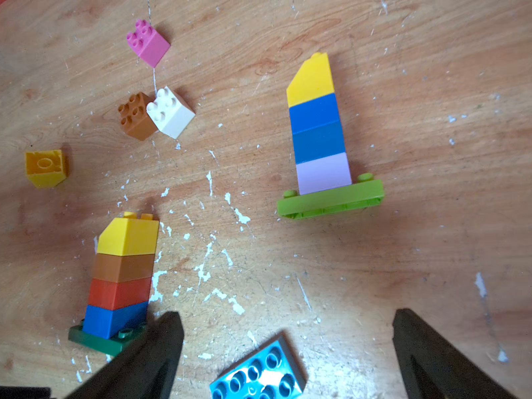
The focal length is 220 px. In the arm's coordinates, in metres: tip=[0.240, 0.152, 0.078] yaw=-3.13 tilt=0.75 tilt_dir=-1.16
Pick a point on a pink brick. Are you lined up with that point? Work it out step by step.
Pink brick: at (146, 42)
Going straight down, the gripper lands at: (320, 292)
Gap right in the picture ≈ -0.177 m
Gap up in the picture ≈ 0.228 m
Picture right, in the arm's axes = (cos(yaw), sin(yaw)) = (cos(-3.13), sin(-3.13)) = (-1.000, -0.012)
Picture up, in the arm's axes = (-sin(yaw), cos(yaw)) = (0.012, -1.000)
Move = gap right × picture right + gap up × picture up = -0.177 × (-1.000, -0.012) + 0.228 × (0.012, -1.000) = (0.180, -0.226) m
Goal = tip + move = (0.240, 0.152) + (0.180, -0.226) = (0.420, -0.074) m
Length of the move = √(0.180² + (-0.226)²) = 0.289 m
Lined up (within 0.02 m)? 0.289 ≥ 0.02, so no
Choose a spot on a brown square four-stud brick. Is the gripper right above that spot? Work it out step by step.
Brown square four-stud brick: at (137, 125)
Going straight down, the gripper lands at: (320, 292)
Gap right in the picture ≈ -0.176 m
Gap up in the picture ≈ 0.138 m
Picture right, in the arm's axes = (cos(yaw), sin(yaw)) = (cos(-3.13), sin(-3.13)) = (-1.000, -0.012)
Picture up, in the arm's axes = (-sin(yaw), cos(yaw)) = (0.012, -1.000)
Move = gap right × picture right + gap up × picture up = -0.176 × (-1.000, -0.012) + 0.138 × (0.012, -1.000) = (0.178, -0.136) m
Goal = tip + move = (0.240, 0.152) + (0.178, -0.136) = (0.418, 0.016) m
Length of the move = √(0.178² + (-0.136)²) = 0.224 m
Lined up (within 0.02 m)? 0.224 ≥ 0.02, so no
